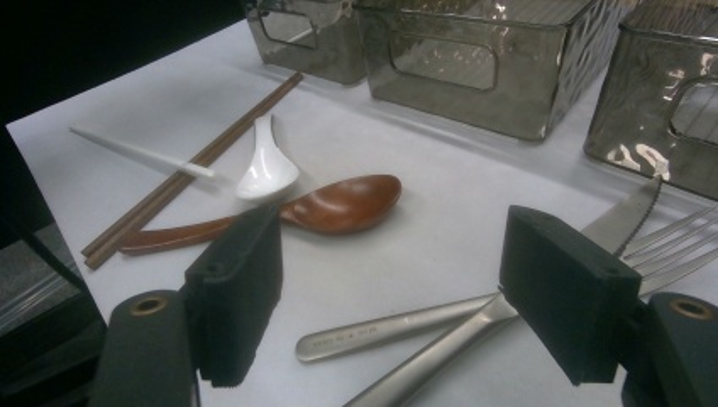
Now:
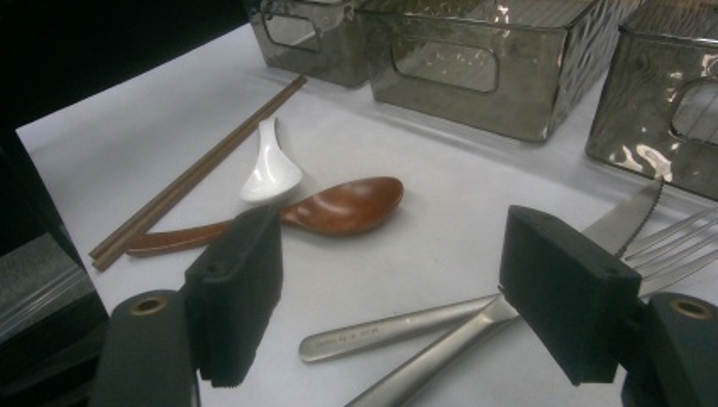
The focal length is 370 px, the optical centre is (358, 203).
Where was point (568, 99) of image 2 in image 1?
[566, 97]
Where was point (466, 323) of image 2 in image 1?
[465, 322]
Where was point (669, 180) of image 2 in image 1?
[667, 179]
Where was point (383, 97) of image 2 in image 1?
[380, 94]
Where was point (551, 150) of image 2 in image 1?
[549, 148]
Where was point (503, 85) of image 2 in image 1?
[502, 83]
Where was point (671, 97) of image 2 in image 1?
[670, 96]
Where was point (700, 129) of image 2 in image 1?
[698, 128]
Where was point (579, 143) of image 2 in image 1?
[578, 141]
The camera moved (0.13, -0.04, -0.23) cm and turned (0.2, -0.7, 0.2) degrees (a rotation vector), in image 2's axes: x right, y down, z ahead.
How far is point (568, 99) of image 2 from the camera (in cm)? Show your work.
Same point in image 1: (566, 97)
Lens distortion: small
With the camera's turn undone = (566, 97) rotated by (-0.2, 0.7, -0.2) degrees = (571, 97)
Disparity in x = 571 - 568 = 3 px, too small to triangulate
Estimated depth ≈ 23.8 cm
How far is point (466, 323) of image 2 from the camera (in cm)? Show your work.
Same point in image 1: (465, 322)
Lens distortion: small
With the camera's turn undone = (465, 322) rotated by (-0.2, 0.7, -0.2) degrees = (470, 323)
Disparity in x = 470 - 466 = 4 px, too small to triangulate
Estimated depth ≈ 15.7 cm
